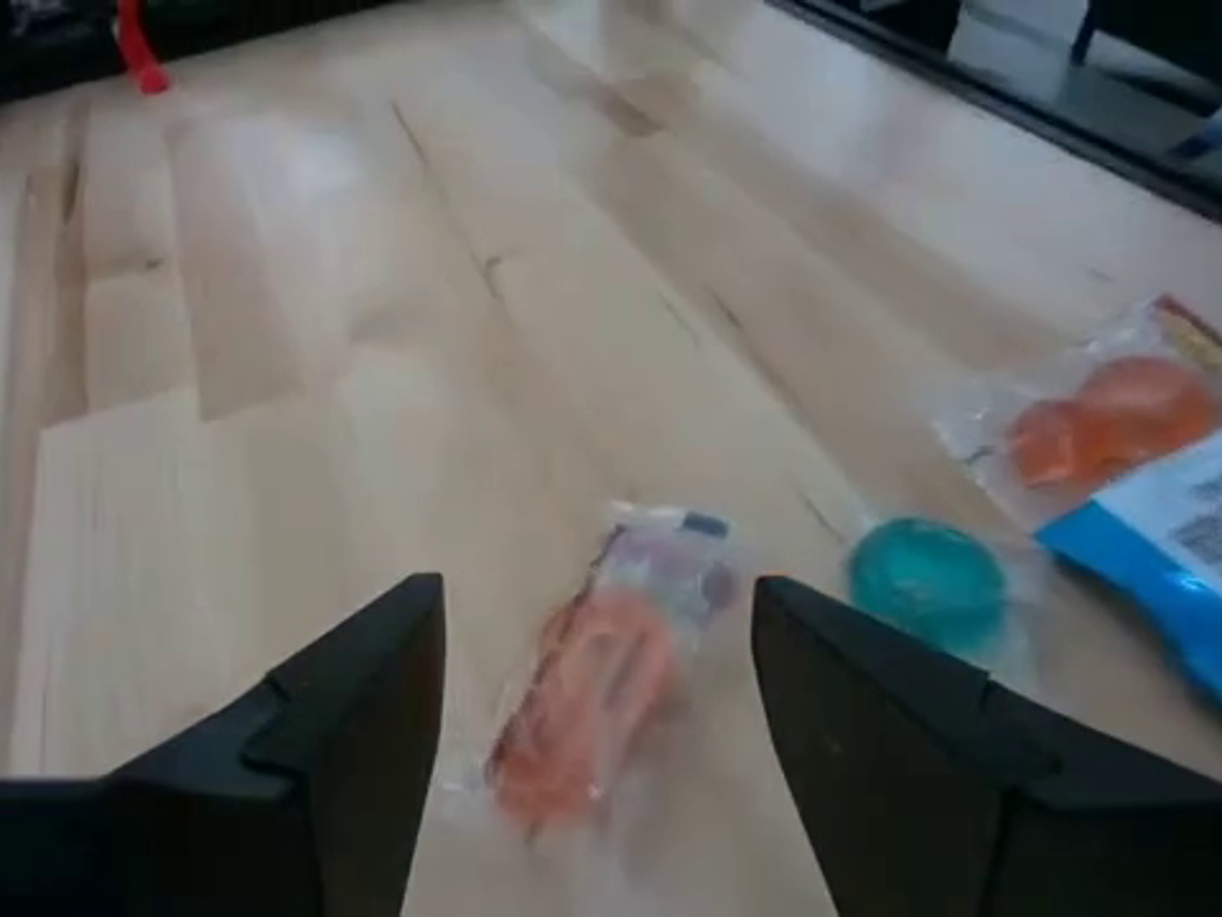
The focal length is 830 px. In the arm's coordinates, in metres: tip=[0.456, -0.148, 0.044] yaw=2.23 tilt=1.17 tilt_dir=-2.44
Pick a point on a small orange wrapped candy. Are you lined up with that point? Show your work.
Small orange wrapped candy: at (581, 694)
Going straight down, the gripper lands at: (617, 768)
Error right in the picture: about -0.005 m
Error up in the picture: about 0.014 m
Picture right, in the arm's axes = (cos(yaw), sin(yaw)) = (cos(2.23), sin(2.23)) = (-0.612, 0.790)
Picture up, in the arm's axes = (-sin(yaw), cos(yaw)) = (-0.790, -0.612)
Move = error right * picture right + error up * picture up = -0.005 * (-0.612, 0.790) + 0.014 * (-0.790, -0.612) = (-0.008, -0.013) m
New position = tip + move = (0.456, -0.148) + (-0.008, -0.013) = (0.448, -0.161) m
Distance to move = sqrt((-0.008)^2 + (-0.013)^2) = 0.015 m
Lined up (within 0.02 m)? 0.015 < 0.02, so yes
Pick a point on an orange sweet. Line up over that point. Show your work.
Orange sweet: at (1103, 424)
Going straight down, the gripper lands at: (617, 768)
Error right in the picture: about 0.108 m
Error up in the picture: about 0.064 m
Picture right, in the arm's axes = (cos(yaw), sin(yaw)) = (cos(2.23), sin(2.23)) = (-0.612, 0.790)
Picture up, in the arm's axes = (-sin(yaw), cos(yaw)) = (-0.790, -0.612)
Move = error right * picture right + error up * picture up = 0.108 * (-0.612, 0.790) + 0.064 * (-0.790, -0.612) = (-0.117, 0.046) m
New position = tip + move = (0.456, -0.148) + (-0.117, 0.046) = (0.339, -0.102) m
Distance to move = sqrt((-0.117)^2 + 0.046^2) = 0.126 m
Already lined up (within 0.02 m)? 0.126 >= 0.02, so no
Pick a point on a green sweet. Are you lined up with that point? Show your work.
Green sweet: at (927, 574)
Going straight down, the gripper lands at: (617, 768)
Error right in the picture: about 0.059 m
Error up in the picture: about 0.027 m
Picture right, in the arm's axes = (cos(yaw), sin(yaw)) = (cos(2.23), sin(2.23)) = (-0.612, 0.790)
Picture up, in the arm's axes = (-sin(yaw), cos(yaw)) = (-0.790, -0.612)
Move = error right * picture right + error up * picture up = 0.059 * (-0.612, 0.790) + 0.027 * (-0.790, -0.612) = (-0.057, 0.030) m
New position = tip + move = (0.456, -0.148) + (-0.057, 0.030) = (0.399, -0.118) m
Distance to move = sqrt((-0.057)^2 + 0.030^2) = 0.064 m
Lined up (within 0.02 m)? 0.064 >= 0.02, so no
